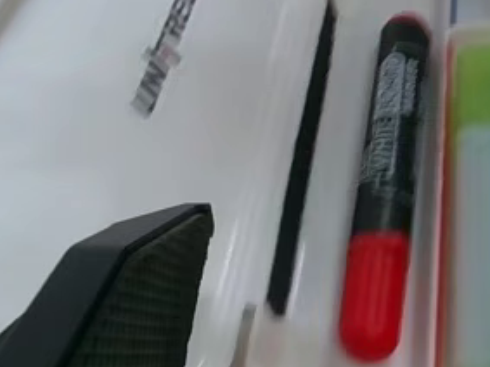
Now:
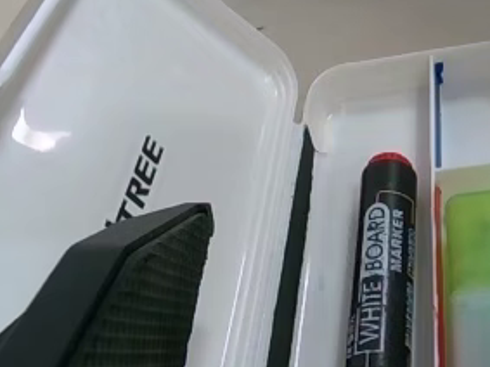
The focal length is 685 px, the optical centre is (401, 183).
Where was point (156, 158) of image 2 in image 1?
[192, 0]
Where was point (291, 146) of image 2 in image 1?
[315, 6]
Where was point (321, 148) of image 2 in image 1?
[342, 11]
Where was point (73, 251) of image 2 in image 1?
on the gripper
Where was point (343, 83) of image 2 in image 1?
out of view
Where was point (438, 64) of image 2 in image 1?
out of view
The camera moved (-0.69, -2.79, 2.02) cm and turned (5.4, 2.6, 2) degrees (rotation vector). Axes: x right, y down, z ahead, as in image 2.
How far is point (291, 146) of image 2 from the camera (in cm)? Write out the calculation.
Match in image 1: (315, 6)
Lens distortion: small
Without the rotation = (315, 6) rotated by (-5.4, -2.6, -2) degrees = (280, 76)
Shift in y = 76 - 146 = -70 px
Pixels from centre = 76 - 183 = -107 px
Depth = (focal length * move down - pixels from centre * move ahead) / shift = (685 * (-2.79) - (-107) * 2.02) / (-70) = (-1911.15 - (-216.14)) / (-70) = -1695.01 / (-70) = 24.2 cm
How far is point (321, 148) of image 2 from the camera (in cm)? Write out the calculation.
Match in image 1: (342, 11)
Lens distortion: small
Without the rotation = (342, 11) rotated by (-5.4, -2.6, -2) degrees = (307, 80)
Shift in y = 80 - 148 = -68 px
Pixels from centre = 80 - 183 = -103 px
Depth = (focal length * move down - pixels from centre * move ahead) / shift = (685 * (-2.79) - (-103) * 2.02) / (-68) = (-1911.15 - (-208.06)) / (-68) = -1703.09 / (-68) = 25.0 cm
